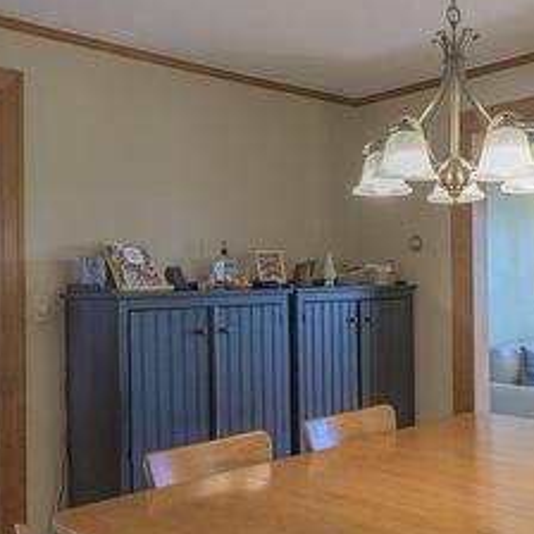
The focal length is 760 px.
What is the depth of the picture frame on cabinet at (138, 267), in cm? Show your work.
Edges: (106, 248), (171, 288)
Physical size ≈ 33.1 cm
Size in pixels = √((171 - 106)² + (288 - 248)²) = 76 px
Depth = focal length × physical size / size in pixels = 760 × 33.1 / 76 = 331.0 cm
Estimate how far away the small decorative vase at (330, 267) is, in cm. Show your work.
Edges: (328, 252), (330, 287)
Physical size ≈ 17.5 cm
Size in pixels = √((330 - 328)² + (287 - 252)²) = 35 px
Depth = focal length × physical size / size in pixels = 760 × 17.5 / 35 = 380.0 cm
